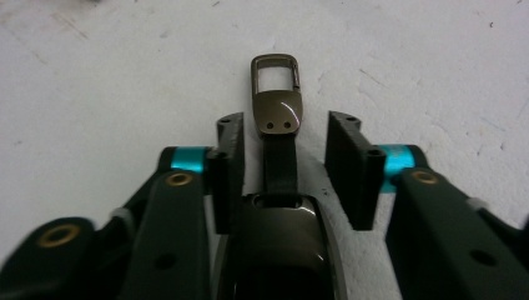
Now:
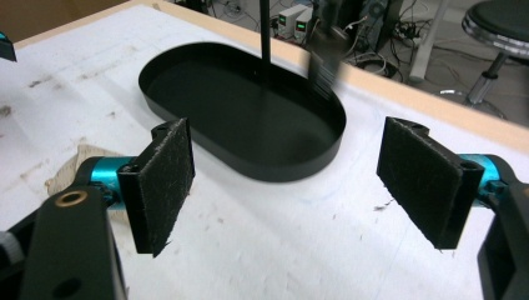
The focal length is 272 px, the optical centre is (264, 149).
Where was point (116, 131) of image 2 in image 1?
out of view
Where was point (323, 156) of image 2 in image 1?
out of view
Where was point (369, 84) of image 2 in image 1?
out of view
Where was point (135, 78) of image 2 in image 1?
out of view
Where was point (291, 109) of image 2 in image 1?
out of view
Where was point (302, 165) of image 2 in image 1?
out of view
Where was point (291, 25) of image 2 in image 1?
out of view
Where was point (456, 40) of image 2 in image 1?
out of view
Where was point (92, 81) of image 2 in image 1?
out of view
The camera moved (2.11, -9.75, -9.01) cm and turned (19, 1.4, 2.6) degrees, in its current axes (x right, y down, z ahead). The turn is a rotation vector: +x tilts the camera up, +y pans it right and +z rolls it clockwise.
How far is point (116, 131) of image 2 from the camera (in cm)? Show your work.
Same point in image 1: out of view, so can't triangulate
Depth ≈ 33.8 cm
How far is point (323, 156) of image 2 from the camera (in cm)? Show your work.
Same point in image 1: out of view, so can't triangulate
Depth ≈ 27.0 cm
